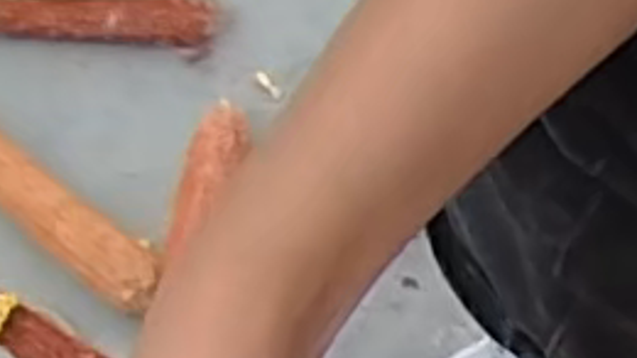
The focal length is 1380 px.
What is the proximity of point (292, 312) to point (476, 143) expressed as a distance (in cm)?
5.5

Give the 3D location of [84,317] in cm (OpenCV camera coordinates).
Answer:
(-14.0, 8.3, 84.3)

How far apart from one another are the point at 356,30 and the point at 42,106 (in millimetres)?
633

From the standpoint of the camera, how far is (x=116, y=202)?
87.3cm

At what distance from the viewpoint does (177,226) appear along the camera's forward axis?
0.809 metres

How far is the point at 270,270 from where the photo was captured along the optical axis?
28.8 cm

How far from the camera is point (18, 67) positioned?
90.8 cm

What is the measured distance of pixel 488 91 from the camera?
0.977 feet

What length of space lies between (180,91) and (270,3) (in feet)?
0.295

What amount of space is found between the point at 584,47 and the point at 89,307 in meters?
0.580

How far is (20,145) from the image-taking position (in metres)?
0.890

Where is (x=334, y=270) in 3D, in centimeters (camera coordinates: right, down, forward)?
(0.3, 2.0, 29.5)

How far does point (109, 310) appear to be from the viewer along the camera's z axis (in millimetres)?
830

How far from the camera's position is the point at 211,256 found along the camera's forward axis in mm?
295

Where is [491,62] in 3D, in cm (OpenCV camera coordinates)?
(3.7, -2.5, 29.5)

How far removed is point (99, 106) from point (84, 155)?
1.32 inches

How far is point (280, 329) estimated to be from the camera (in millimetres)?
289
